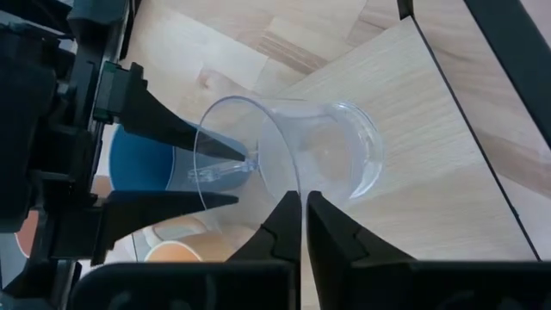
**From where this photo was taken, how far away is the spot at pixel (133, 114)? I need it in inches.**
About 5.2 in

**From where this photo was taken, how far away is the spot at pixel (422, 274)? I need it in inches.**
About 1.4 in

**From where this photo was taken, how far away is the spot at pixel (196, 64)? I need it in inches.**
About 15.6 in

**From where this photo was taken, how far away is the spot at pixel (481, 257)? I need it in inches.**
About 7.1 in

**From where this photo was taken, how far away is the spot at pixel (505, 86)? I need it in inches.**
About 8.5 in

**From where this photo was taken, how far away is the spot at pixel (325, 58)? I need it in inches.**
About 11.6 in

